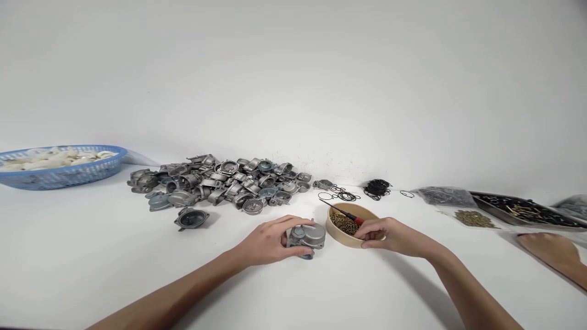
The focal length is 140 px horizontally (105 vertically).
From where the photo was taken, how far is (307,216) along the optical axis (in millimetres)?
431

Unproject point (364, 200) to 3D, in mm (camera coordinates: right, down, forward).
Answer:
(280, 187, 552)

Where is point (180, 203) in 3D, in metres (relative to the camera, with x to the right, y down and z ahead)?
(-0.302, 0.140, 0.384)

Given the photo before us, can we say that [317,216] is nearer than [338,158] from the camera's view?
Yes

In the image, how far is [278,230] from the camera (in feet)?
0.863

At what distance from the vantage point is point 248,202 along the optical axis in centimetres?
42.1

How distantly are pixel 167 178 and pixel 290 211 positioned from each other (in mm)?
450

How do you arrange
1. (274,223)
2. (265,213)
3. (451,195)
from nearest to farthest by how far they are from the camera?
(274,223) → (265,213) → (451,195)

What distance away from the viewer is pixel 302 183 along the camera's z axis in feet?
1.856

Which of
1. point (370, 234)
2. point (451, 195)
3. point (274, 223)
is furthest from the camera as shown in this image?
point (451, 195)

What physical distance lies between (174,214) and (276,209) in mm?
269

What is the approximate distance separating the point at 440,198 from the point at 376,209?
0.307m

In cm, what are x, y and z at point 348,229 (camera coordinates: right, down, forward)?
(15.5, 23.8, 39.4)

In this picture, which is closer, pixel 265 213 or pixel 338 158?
pixel 265 213

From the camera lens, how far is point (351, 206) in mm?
432

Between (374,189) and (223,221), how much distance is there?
1.825 ft

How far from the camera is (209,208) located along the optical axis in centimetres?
41.5

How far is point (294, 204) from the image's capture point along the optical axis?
475 millimetres

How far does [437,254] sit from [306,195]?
13.91 inches

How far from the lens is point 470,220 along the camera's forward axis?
1.672ft

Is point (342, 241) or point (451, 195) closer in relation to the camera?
point (342, 241)

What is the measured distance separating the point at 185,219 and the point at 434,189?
92.0cm

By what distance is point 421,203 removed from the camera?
58.7cm
